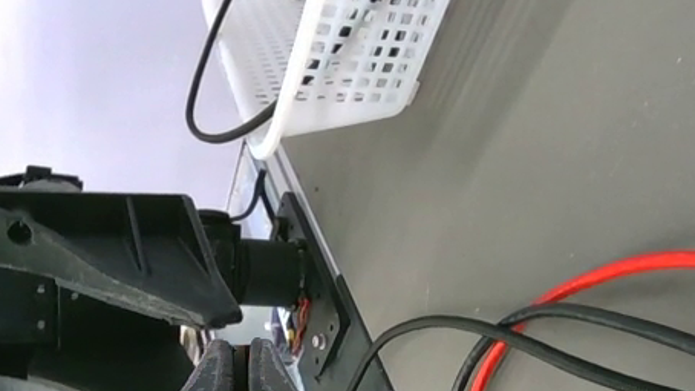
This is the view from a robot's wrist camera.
**Quick sanity check: is the basket at (340, 55) closer than 0.45 m to the end effector tips?**
Yes.

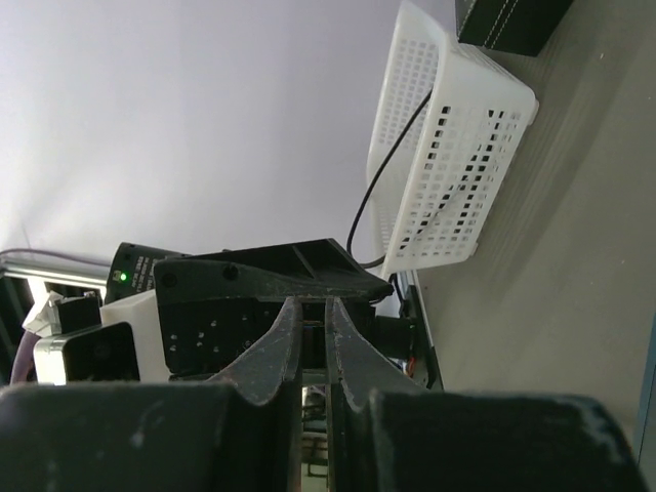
**Quick sanity check: is the basket at (436, 190) closer than 0.6 m to the end effector tips?**
Yes.

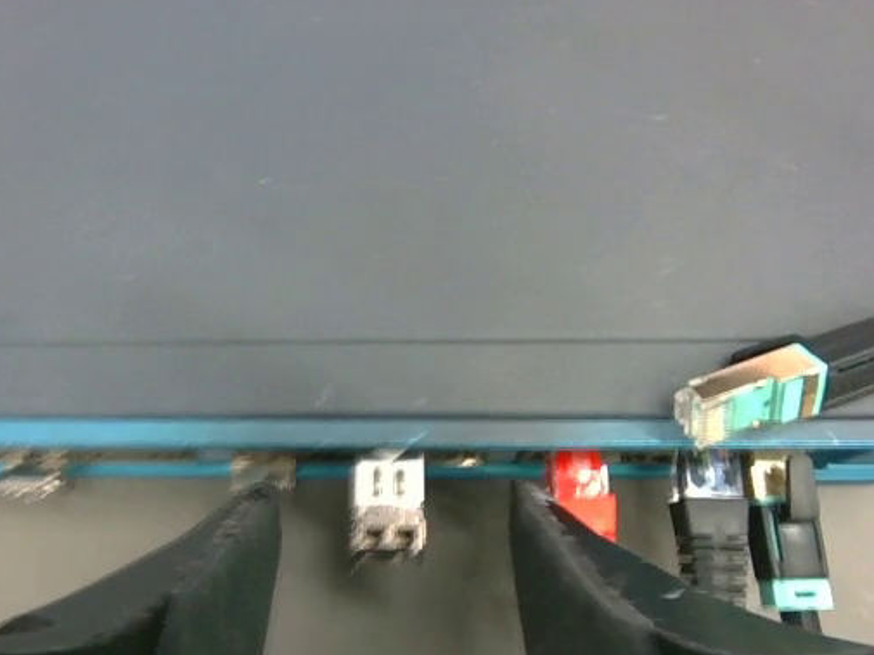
**Quick sanity check: is the teal-banded plug at (784, 380) closer than 0.2 m to the end effector tips?**
Yes.

